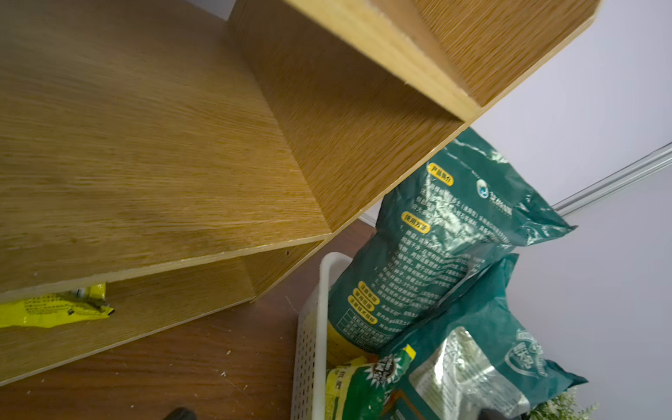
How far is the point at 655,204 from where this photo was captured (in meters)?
0.652

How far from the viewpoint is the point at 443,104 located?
0.163 meters

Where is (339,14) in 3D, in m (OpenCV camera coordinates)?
(0.001, -0.051, 0.087)

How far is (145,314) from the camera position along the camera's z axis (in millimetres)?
272

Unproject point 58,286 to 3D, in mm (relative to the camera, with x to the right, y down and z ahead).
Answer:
(-127, 33, 127)

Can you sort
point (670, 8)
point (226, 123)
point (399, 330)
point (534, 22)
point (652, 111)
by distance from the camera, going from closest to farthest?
point (534, 22)
point (226, 123)
point (399, 330)
point (670, 8)
point (652, 111)

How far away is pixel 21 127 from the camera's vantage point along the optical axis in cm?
15.1

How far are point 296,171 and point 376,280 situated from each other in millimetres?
136

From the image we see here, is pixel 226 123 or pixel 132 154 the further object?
pixel 226 123

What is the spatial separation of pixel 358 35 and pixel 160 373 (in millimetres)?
321

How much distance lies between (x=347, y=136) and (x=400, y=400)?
0.836 ft

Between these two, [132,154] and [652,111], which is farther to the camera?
[652,111]

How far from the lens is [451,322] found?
0.973 ft

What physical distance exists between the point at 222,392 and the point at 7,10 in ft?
1.064

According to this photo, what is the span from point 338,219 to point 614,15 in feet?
1.843

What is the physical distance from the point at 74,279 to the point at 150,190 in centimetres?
6.4

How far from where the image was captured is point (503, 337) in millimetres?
292

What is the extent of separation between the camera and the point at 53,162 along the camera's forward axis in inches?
5.99

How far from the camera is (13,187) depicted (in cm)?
13.5

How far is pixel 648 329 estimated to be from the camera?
22.97 inches

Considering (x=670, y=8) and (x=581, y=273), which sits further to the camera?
(x=581, y=273)

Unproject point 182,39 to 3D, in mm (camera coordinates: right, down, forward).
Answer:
(-141, -145, 279)

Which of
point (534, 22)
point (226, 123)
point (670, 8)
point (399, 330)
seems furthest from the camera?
point (670, 8)
